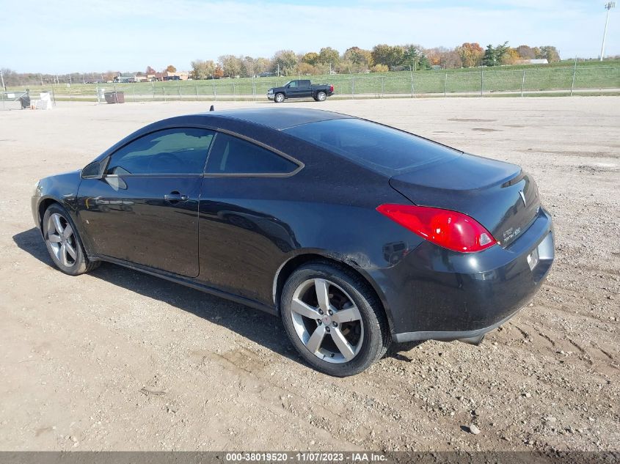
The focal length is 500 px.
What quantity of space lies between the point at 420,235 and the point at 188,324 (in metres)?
2.13

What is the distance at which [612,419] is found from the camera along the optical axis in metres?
2.69

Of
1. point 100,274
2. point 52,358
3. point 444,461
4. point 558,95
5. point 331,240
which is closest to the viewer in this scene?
point 444,461

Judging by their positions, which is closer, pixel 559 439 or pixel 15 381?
pixel 559 439

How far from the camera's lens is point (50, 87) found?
7788 centimetres

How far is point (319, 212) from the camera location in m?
3.04

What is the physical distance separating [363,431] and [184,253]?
193 cm

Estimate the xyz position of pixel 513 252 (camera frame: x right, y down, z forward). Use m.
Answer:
(1.17, 0.12, 2.88)

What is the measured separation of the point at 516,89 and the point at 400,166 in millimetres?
39608

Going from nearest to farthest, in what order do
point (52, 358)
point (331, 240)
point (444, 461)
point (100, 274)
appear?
point (444, 461) → point (331, 240) → point (52, 358) → point (100, 274)

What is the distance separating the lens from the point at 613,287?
13.6 ft

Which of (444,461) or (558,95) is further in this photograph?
(558,95)

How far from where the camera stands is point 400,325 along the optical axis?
2898 mm

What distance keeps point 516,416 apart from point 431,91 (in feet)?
135

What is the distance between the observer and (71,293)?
4.65 metres

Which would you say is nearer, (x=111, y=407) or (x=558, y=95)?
(x=111, y=407)

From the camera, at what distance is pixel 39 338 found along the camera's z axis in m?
3.86

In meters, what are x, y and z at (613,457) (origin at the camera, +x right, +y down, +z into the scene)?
(1.48, 1.10, 2.45)

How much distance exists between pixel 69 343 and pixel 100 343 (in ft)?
0.80

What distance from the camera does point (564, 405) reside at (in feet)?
9.24

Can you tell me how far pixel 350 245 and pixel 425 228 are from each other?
435 mm

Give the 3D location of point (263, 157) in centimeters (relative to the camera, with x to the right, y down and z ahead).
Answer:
(-32, -51, 346)

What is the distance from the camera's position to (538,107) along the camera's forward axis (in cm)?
2219
